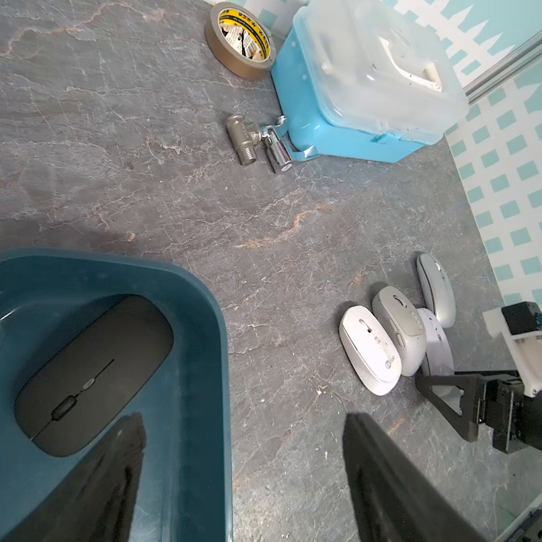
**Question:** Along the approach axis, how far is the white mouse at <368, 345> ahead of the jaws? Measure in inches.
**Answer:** 8.1 inches.

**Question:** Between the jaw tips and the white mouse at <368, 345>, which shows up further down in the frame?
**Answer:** The jaw tips.

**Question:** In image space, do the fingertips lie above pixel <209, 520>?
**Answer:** Yes.

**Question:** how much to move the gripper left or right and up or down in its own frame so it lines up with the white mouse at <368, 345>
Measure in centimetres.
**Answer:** 14.7 centimetres to the right; 14.5 centimetres down.

